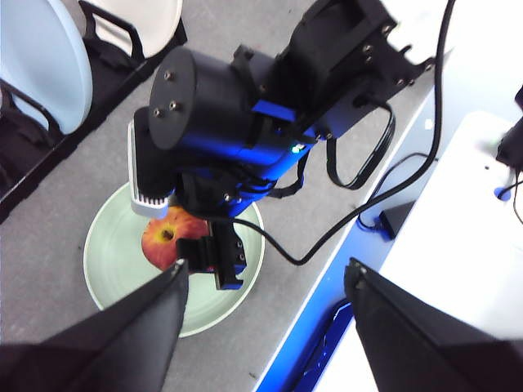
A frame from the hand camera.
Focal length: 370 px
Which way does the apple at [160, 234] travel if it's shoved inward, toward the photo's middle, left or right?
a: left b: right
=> b: right
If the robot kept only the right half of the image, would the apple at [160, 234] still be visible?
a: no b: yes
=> a: no
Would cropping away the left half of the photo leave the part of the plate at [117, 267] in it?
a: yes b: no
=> b: no
